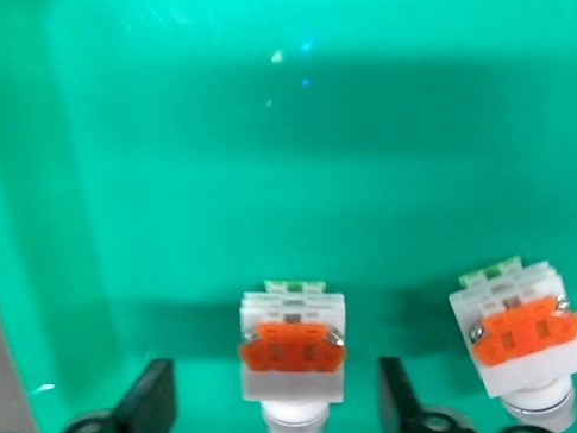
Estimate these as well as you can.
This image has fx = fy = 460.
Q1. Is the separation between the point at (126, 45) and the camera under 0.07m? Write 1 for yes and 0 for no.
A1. 0

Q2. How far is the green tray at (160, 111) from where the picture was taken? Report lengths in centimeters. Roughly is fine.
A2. about 16cm

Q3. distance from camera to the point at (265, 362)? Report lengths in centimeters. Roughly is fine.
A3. about 16cm

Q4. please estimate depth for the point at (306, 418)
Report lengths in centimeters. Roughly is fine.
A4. about 17cm

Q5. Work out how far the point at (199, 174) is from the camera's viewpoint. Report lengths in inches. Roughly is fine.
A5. about 6in

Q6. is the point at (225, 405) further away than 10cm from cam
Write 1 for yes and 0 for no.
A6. 1

